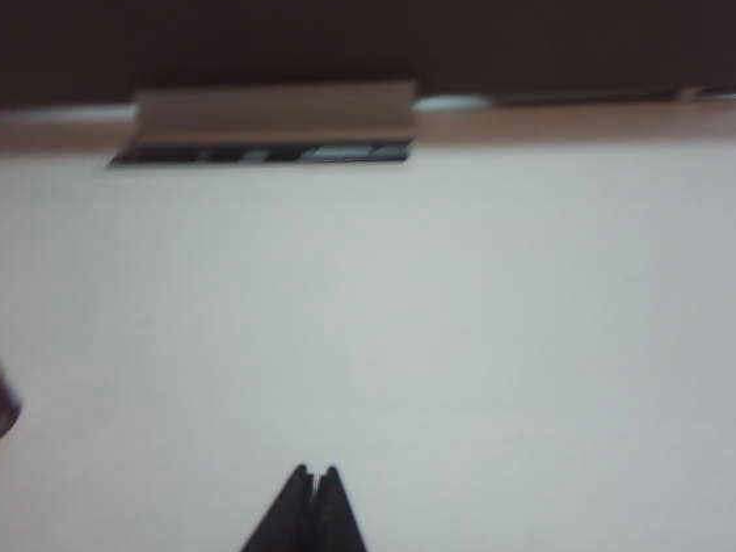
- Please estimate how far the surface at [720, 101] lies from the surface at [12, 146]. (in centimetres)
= 91.1
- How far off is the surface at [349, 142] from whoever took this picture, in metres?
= 0.718
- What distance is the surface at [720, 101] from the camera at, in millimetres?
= 703
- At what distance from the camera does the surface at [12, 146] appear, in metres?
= 0.817
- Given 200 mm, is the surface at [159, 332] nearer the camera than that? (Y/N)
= N
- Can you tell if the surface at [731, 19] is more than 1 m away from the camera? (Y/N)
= N
